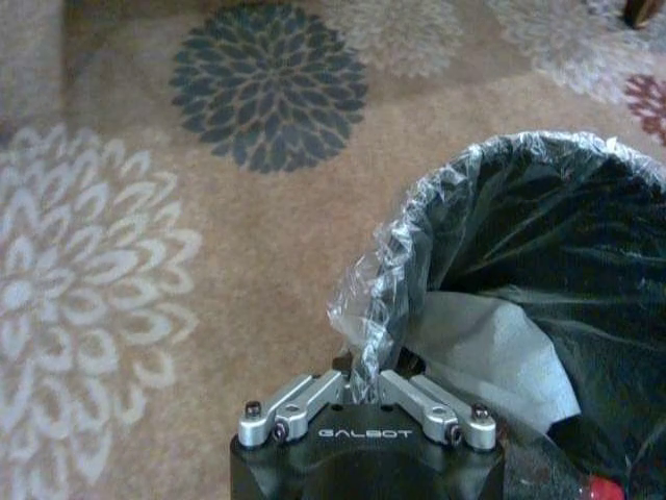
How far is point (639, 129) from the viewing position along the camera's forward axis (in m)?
0.75

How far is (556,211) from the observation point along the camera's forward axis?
0.23 metres

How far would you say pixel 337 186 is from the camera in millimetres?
569

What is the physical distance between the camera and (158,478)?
14.85 inches

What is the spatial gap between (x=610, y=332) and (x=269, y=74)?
60.0 cm

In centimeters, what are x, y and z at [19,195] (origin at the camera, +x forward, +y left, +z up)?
(48.1, 45.5, 6.2)

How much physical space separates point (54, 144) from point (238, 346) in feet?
1.26

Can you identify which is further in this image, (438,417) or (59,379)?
(59,379)

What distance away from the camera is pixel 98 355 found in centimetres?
41.6

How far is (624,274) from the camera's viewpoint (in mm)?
230

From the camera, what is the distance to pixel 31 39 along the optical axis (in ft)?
1.94

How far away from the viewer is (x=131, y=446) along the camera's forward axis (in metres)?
0.39

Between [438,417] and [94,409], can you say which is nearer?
[438,417]

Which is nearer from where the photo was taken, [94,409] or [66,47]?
[94,409]

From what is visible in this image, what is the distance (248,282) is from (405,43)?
0.54 m

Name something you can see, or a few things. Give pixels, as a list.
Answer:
- crumpled white paper [489,349]

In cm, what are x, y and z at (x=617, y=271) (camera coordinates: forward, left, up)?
(23.2, -19.4, -0.9)

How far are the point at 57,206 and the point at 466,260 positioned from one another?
55.3 cm
